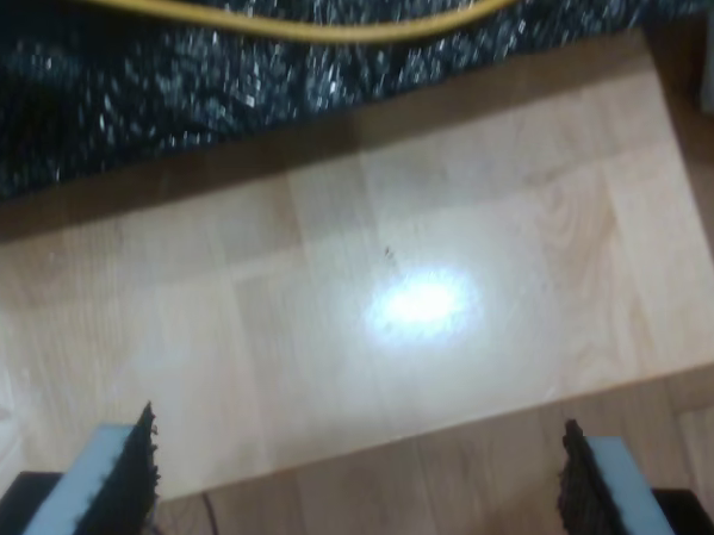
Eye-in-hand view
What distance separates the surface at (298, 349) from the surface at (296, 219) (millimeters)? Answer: 72
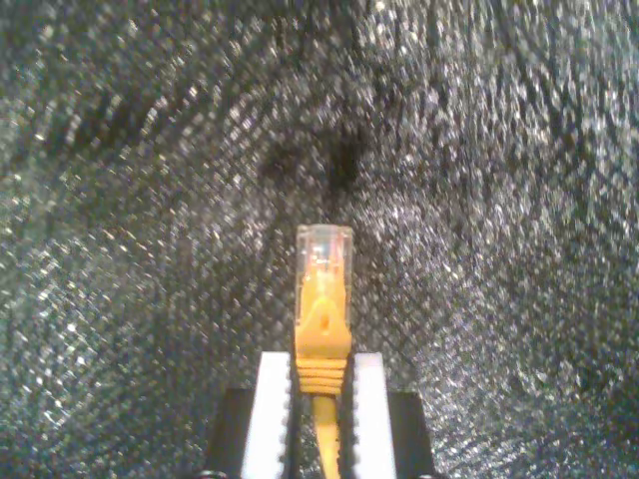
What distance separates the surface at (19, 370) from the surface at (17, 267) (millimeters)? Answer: 60
